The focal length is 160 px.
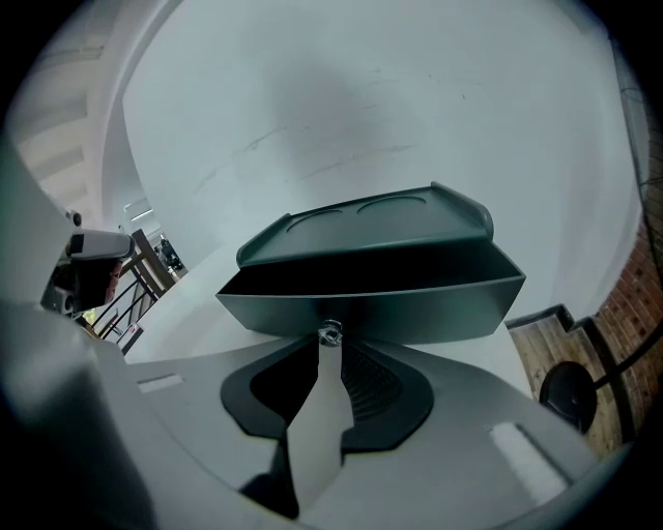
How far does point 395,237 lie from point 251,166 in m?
0.499

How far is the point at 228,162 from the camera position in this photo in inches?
16.02

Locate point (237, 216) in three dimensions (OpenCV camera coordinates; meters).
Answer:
(-0.354, -0.170, 0.523)

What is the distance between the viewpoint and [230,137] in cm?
35.7

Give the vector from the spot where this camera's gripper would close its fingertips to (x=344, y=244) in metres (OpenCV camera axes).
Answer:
(0.017, -0.067, 0.023)

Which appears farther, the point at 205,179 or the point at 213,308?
the point at 205,179

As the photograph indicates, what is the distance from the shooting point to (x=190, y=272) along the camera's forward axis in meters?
0.467

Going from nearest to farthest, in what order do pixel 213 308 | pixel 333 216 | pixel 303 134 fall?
pixel 333 216, pixel 213 308, pixel 303 134

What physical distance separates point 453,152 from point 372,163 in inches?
8.32

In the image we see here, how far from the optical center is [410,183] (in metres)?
0.356

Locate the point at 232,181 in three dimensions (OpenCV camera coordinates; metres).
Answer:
(-0.339, -0.274, 0.446)

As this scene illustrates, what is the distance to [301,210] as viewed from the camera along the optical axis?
466mm

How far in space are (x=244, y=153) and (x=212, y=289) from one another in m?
0.404

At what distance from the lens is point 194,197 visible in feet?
1.667

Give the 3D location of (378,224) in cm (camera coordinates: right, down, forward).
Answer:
(4.6, -3.8, 15.0)

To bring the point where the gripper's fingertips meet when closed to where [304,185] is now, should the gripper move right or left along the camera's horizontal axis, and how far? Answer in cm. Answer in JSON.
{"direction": "left", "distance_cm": 7.4}

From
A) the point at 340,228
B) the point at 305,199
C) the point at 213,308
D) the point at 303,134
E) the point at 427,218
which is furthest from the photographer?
the point at 305,199

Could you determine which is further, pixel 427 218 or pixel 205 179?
pixel 205 179

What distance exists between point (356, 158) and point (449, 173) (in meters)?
0.243

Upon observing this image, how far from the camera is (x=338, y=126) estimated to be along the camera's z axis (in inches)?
12.35

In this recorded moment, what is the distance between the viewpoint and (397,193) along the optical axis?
204mm

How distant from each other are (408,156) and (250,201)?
49.7cm

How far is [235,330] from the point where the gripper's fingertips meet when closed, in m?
0.177

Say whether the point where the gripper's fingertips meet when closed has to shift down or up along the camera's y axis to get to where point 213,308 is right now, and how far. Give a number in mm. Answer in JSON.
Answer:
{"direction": "down", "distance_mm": 40}

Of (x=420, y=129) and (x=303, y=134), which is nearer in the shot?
(x=420, y=129)

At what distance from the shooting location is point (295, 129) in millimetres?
332

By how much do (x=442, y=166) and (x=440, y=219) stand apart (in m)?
0.340
